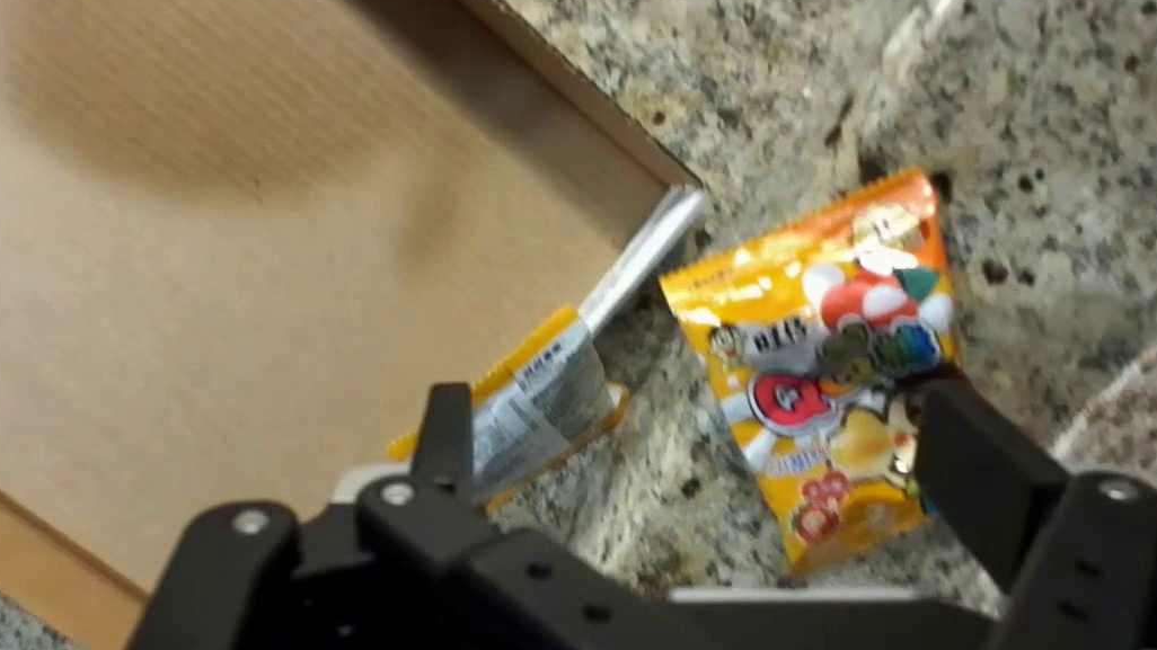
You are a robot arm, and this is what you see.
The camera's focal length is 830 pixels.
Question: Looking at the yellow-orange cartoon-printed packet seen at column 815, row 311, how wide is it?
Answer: ~7.4 centimetres.

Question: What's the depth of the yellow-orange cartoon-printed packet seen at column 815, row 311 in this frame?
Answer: ~26.4 centimetres.

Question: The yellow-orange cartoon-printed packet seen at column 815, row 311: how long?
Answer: ~10.9 centimetres.

